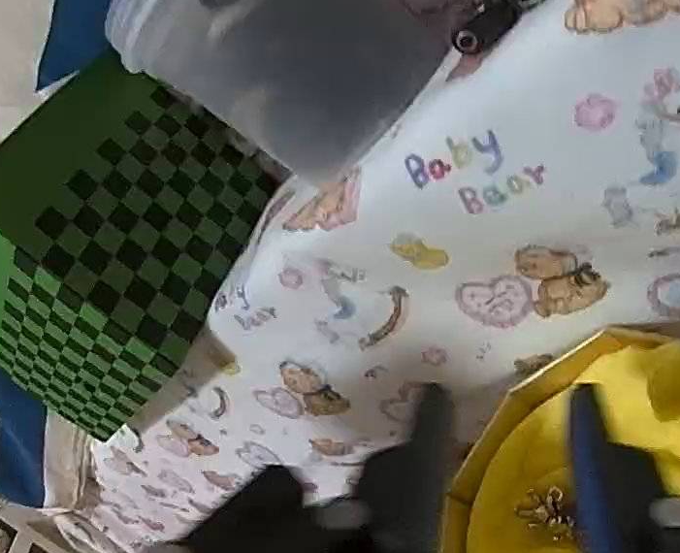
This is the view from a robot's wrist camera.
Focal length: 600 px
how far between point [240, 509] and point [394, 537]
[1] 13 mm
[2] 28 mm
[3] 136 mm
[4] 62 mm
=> [2] 28 mm
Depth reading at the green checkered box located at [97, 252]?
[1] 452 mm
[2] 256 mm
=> [2] 256 mm
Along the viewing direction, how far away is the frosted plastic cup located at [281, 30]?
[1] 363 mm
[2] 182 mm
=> [2] 182 mm
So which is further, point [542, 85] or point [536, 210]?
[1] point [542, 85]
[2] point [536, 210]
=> [2] point [536, 210]
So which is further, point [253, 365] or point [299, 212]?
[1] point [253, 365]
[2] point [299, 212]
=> [1] point [253, 365]
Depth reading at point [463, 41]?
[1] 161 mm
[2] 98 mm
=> [1] 161 mm
